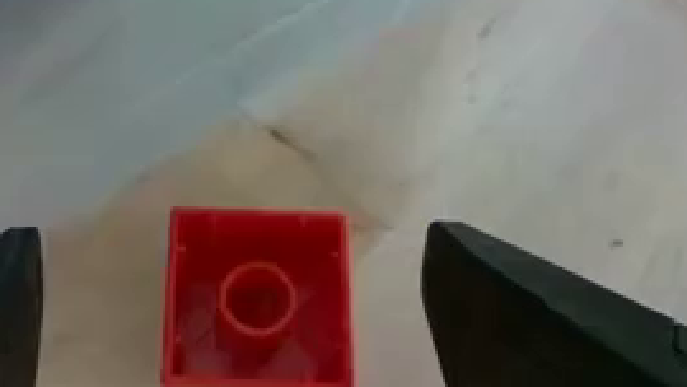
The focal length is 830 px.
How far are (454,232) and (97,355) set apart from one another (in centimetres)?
8.4

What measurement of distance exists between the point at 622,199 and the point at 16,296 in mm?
143

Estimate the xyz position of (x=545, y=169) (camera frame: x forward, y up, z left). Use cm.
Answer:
(19.4, 0.6, -4.3)

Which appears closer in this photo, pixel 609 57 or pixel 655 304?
pixel 655 304

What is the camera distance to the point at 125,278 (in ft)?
0.54

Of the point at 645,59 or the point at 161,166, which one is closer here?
the point at 161,166

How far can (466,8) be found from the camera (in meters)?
0.21

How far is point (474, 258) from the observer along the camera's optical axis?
9.7 centimetres

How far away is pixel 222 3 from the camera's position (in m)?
0.20

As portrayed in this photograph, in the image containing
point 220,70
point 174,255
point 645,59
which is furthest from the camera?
point 645,59

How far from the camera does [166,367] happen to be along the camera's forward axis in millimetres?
139

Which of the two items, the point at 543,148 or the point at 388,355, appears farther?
the point at 543,148

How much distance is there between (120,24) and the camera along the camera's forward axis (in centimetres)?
19.2

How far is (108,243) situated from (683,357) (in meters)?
0.12

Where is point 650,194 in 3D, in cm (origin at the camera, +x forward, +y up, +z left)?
(19.5, 0.0, -6.4)

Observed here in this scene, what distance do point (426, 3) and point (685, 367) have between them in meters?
0.15

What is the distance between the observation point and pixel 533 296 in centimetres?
8.8

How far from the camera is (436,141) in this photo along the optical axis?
0.19 m

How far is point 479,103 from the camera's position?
0.651ft

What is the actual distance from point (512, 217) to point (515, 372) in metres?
0.10

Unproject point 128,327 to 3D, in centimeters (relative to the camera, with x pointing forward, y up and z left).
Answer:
(16.1, -2.6, 4.3)

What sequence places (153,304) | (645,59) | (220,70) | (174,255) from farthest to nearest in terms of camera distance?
1. (645,59)
2. (220,70)
3. (153,304)
4. (174,255)

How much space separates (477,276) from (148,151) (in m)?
0.10
